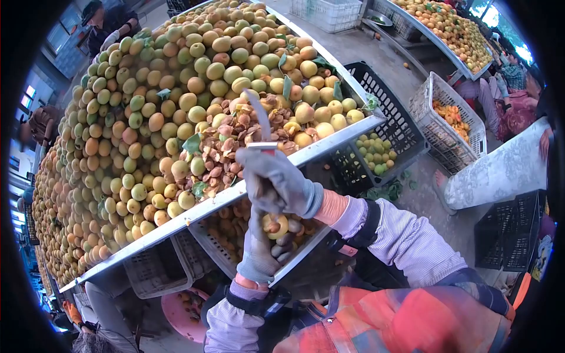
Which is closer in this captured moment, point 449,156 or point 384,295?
point 384,295

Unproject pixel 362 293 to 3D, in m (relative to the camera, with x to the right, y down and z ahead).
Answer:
(0.164, 0.252, 0.303)

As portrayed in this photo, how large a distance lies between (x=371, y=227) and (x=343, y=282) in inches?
11.41

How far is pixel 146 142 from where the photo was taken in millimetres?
347

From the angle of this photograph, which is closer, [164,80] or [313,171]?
[164,80]

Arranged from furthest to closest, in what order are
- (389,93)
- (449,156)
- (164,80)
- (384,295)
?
(449,156), (389,93), (164,80), (384,295)

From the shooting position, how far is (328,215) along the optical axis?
247mm

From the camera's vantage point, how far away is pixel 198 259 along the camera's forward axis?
57.3 centimetres

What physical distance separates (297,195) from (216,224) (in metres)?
0.44

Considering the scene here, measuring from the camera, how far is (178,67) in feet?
1.14

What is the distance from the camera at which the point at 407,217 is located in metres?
0.23

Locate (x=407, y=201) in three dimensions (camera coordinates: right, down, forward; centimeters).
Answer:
(64.0, 13.4, 79.4)

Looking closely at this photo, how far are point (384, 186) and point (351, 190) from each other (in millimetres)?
195

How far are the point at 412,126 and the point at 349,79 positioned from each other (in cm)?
42.0

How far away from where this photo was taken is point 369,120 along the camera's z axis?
13.88 inches

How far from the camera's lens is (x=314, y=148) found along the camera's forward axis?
337mm

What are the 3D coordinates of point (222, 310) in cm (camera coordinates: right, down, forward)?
(-10.7, 22.3, 22.7)

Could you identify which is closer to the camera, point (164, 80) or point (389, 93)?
point (164, 80)

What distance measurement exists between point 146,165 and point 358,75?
884mm

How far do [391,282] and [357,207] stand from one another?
0.23 metres

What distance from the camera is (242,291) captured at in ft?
0.78

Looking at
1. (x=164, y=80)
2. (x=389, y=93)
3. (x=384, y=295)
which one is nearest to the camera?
(x=384, y=295)

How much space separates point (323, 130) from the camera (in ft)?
1.20
